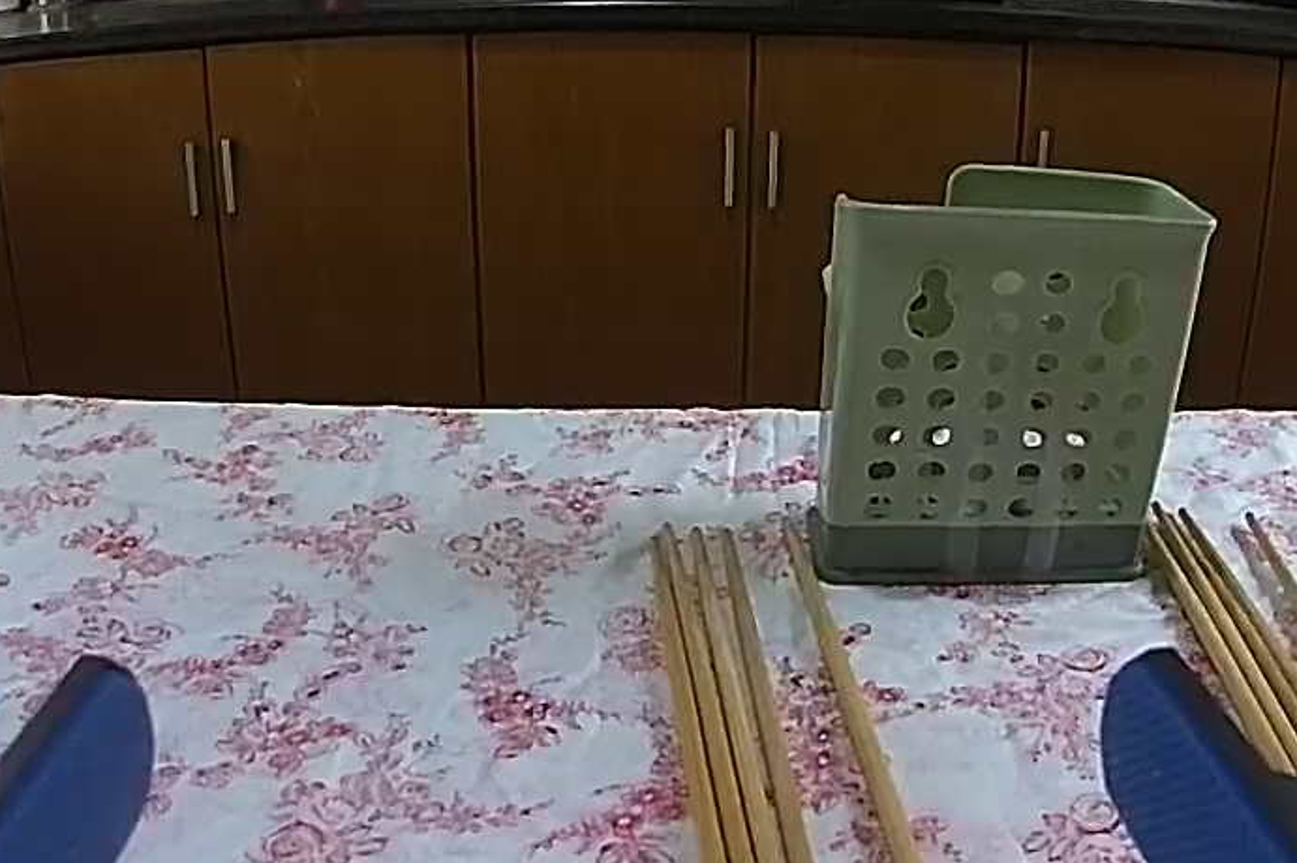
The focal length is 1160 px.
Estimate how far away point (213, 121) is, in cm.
150.0
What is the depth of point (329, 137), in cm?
150.8
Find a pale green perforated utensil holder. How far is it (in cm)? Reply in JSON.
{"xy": [1008, 333], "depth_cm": 36.9}
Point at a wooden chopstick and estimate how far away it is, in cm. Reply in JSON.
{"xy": [830, 646], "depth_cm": 36.1}
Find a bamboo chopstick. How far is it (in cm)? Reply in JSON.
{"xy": [686, 704], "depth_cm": 33.5}
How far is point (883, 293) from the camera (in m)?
0.366
